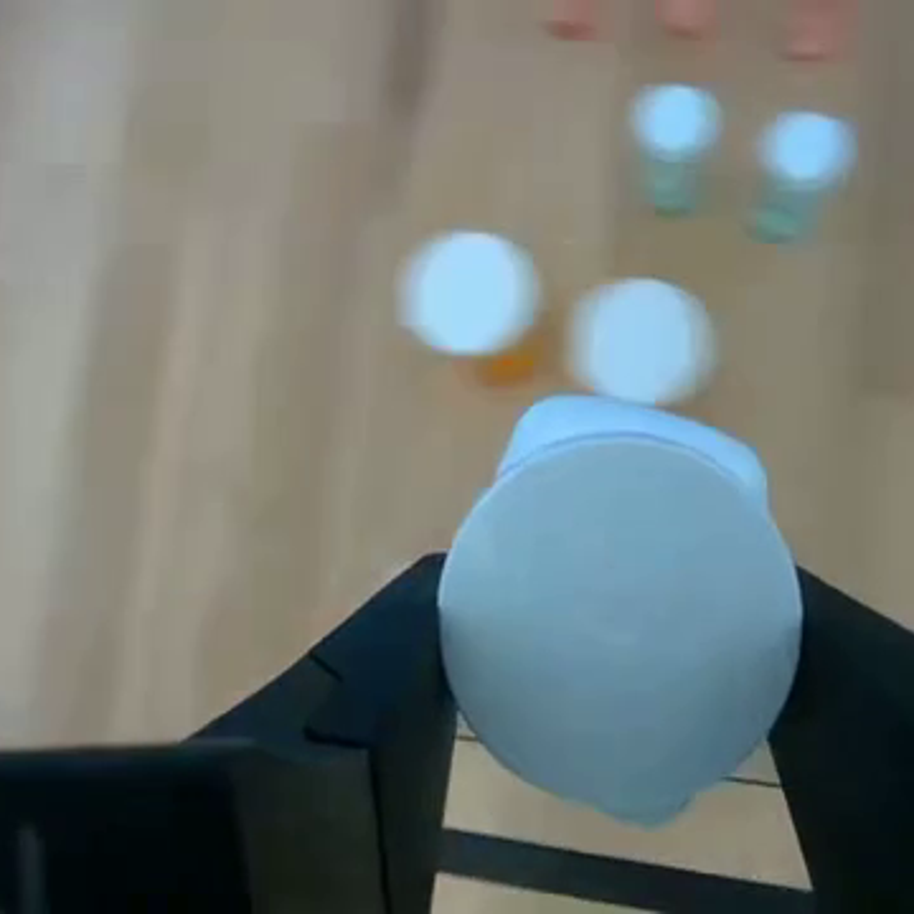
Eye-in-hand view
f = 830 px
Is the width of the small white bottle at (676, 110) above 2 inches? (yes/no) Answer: no
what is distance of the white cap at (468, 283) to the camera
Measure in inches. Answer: 11 inches
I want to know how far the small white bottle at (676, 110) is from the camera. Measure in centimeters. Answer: 29 centimeters
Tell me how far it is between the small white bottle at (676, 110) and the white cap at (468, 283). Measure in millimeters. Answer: 98 millimeters
